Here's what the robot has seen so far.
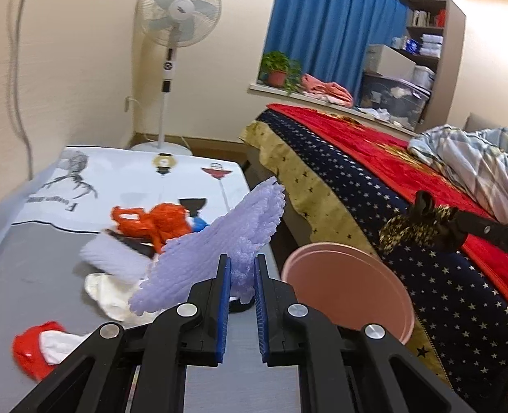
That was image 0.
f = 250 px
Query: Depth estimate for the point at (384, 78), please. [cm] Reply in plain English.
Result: The camera is 198.8 cm from the point at (384, 78).
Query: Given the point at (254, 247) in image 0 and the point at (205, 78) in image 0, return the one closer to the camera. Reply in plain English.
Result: The point at (254, 247) in image 0 sits closer.
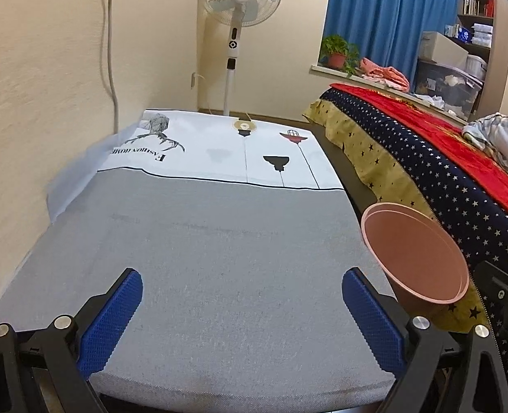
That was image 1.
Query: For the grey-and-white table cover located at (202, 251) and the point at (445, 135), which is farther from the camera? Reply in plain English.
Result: The point at (445, 135), by depth.
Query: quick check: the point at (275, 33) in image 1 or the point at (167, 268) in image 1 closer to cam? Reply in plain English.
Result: the point at (167, 268) in image 1
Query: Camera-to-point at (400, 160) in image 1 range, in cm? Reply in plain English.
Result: 58.4 cm or so.
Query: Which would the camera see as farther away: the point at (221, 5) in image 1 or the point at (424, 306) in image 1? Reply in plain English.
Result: That would be the point at (221, 5) in image 1.
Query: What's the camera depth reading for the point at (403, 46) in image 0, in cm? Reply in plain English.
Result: Approximately 201.8 cm.
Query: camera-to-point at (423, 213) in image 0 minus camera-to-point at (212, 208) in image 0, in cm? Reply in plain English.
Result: Close to -27.5 cm.
